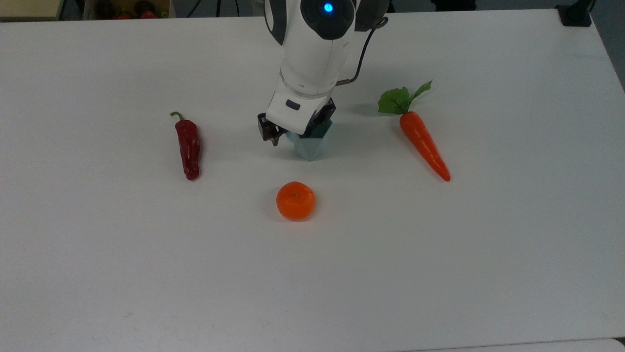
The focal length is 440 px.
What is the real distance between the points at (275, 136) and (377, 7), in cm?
29.3
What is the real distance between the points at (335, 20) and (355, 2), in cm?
9.8
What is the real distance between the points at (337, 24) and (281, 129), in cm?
28.1
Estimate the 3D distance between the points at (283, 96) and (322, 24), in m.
0.144
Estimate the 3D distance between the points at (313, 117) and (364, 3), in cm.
19.6
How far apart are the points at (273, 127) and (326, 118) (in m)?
0.099
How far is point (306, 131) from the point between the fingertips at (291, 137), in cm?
3.2
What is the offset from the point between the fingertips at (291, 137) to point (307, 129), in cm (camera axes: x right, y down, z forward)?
3.2, -1.4, -0.9
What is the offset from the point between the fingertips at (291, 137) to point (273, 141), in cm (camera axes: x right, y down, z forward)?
-3.2, 1.1, -2.9
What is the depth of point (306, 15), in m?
0.526
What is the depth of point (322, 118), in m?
0.823
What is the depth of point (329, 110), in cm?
77.9
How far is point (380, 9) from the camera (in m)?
0.622
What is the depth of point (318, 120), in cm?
82.2
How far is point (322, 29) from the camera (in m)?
0.528
